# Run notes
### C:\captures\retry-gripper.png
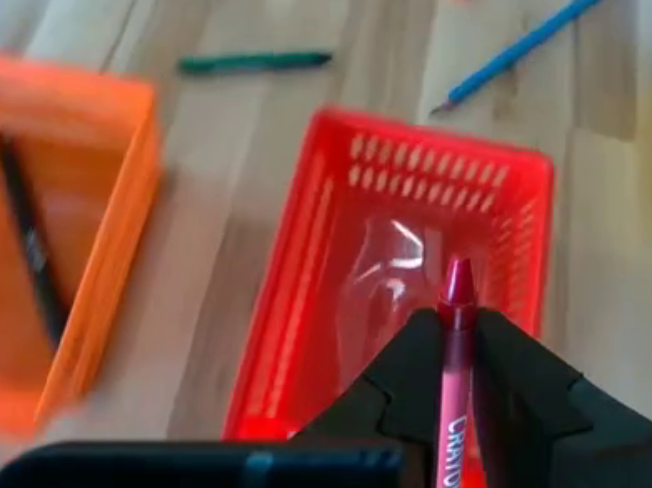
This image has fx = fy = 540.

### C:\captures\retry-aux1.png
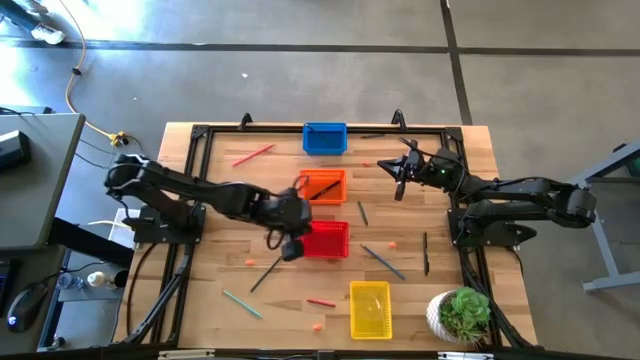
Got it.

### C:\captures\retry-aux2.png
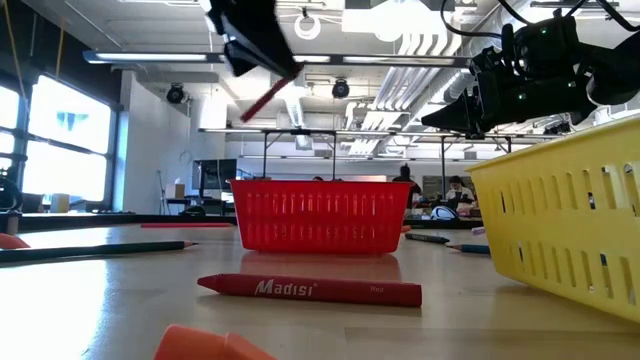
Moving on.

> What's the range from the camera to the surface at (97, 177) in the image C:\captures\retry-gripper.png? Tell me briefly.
It's roughly 29.8 cm from the lens.
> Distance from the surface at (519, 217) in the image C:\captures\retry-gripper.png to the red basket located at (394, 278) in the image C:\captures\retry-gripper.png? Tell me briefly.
About 7.0 cm apart.
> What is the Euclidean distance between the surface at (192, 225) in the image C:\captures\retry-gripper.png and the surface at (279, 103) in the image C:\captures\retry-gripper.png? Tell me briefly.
It's about 8.4 cm.
